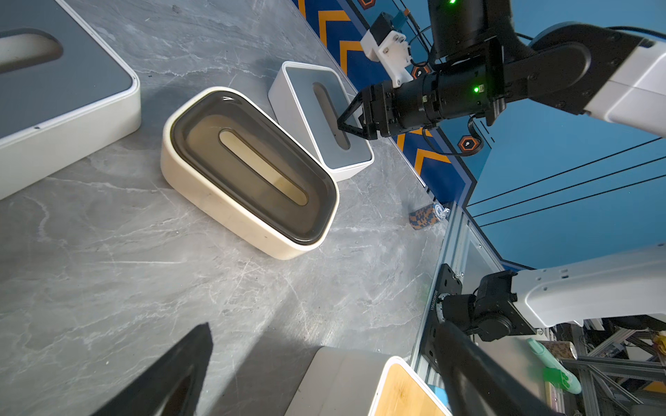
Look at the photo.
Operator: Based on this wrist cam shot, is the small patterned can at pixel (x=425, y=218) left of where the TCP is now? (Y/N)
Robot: N
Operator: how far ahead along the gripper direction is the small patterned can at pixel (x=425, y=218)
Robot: About 354 millimetres
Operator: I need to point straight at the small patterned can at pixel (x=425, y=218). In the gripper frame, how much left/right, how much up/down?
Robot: Right by 205 millimetres; down by 154 millimetres
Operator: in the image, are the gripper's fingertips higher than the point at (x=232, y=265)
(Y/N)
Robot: N
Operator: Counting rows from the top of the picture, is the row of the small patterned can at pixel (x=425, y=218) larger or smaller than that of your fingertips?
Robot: Smaller
